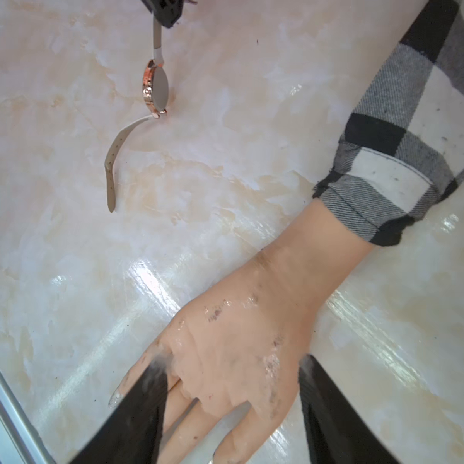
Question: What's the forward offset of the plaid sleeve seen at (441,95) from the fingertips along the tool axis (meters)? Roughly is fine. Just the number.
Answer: 0.09

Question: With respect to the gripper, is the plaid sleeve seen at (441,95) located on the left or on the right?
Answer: right

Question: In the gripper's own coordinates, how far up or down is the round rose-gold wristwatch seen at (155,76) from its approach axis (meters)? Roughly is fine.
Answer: 0.10 up

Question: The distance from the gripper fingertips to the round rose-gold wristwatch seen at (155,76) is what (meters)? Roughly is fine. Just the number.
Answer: 0.20

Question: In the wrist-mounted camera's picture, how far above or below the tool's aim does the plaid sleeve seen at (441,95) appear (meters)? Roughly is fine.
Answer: 0.09 up

